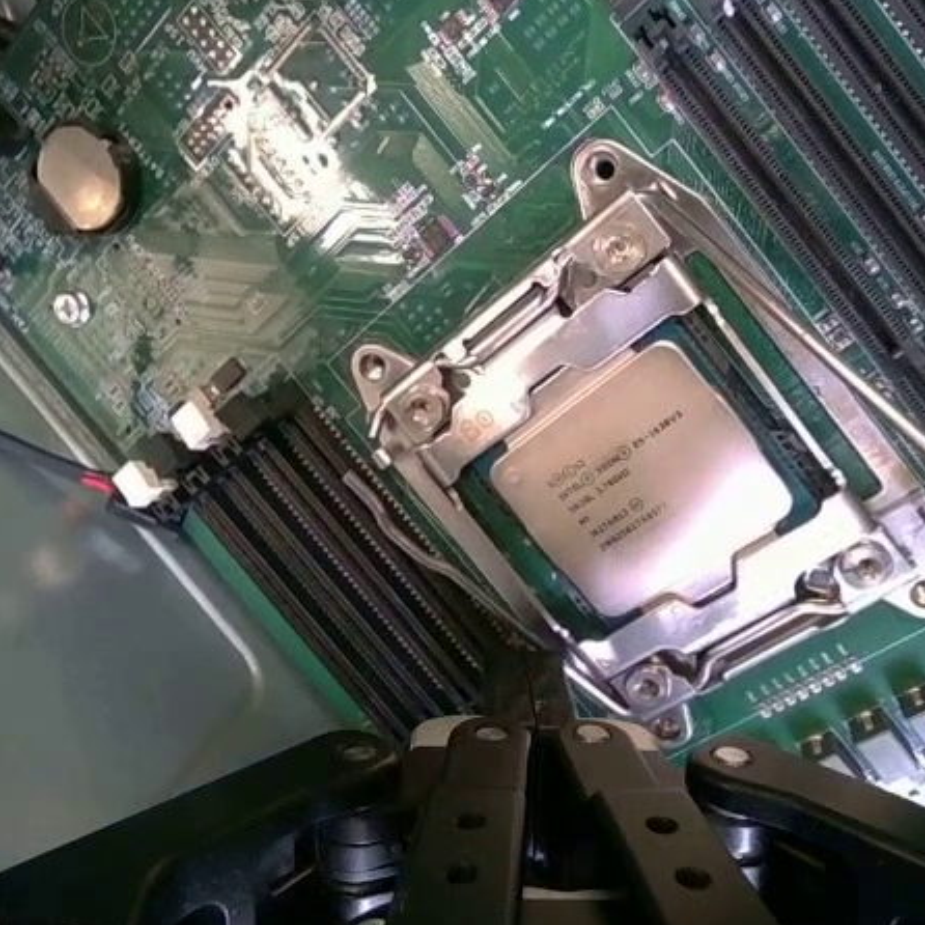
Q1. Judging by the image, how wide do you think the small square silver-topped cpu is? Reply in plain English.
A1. Approximately 43 mm.

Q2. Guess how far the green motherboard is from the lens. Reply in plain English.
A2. Estimated at 143 mm.

